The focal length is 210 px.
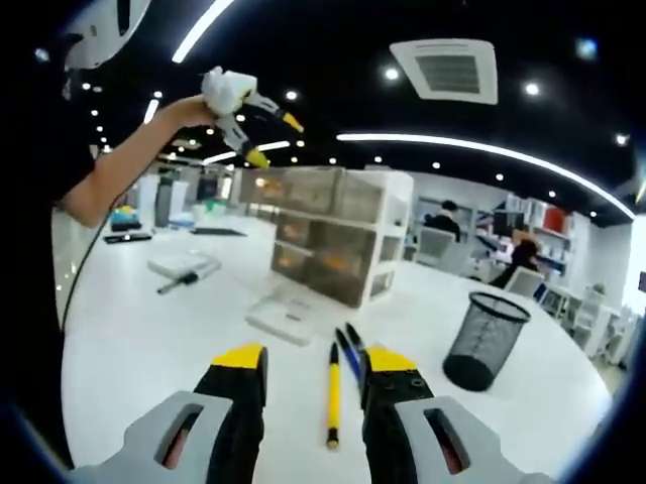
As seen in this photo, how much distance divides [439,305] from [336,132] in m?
4.480

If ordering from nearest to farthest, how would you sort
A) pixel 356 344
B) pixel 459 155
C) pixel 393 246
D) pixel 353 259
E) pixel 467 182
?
pixel 356 344, pixel 353 259, pixel 393 246, pixel 459 155, pixel 467 182

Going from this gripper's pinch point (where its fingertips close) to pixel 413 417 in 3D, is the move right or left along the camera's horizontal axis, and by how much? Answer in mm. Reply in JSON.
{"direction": "right", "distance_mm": 19}

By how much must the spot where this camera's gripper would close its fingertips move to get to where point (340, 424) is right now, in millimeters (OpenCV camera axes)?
(7, 79, -4)

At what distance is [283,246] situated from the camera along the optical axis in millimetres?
439

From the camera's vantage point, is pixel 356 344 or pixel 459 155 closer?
pixel 356 344

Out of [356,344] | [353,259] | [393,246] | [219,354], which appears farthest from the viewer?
[393,246]

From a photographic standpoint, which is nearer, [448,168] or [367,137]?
[367,137]

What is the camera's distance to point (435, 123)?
2.664m

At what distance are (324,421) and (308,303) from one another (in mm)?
230

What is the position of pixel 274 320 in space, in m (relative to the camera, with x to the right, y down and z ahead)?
(-0.054, 0.088, 0.255)

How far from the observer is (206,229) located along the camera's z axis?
87.4 cm

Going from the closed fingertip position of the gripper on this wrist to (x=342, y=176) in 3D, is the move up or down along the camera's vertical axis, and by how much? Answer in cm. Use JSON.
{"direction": "up", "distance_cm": 13.7}

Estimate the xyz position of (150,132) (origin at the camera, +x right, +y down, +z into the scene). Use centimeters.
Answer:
(-24.9, -17.6, 21.2)

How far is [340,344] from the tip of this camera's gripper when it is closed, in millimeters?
131

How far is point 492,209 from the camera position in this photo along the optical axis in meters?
3.762

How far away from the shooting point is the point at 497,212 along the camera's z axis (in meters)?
2.159

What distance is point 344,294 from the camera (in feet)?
1.151

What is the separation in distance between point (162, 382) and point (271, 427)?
9.6cm

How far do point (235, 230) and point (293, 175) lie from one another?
823 millimetres

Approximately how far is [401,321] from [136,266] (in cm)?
50.8

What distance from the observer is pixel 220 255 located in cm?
52.9

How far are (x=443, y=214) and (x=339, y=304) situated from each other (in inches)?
94.24

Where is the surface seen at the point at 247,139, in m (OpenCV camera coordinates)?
(-0.118, -0.188, 0.318)

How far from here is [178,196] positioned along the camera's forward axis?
4.034ft

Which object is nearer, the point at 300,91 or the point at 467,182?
the point at 300,91

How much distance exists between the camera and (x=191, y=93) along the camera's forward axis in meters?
2.483
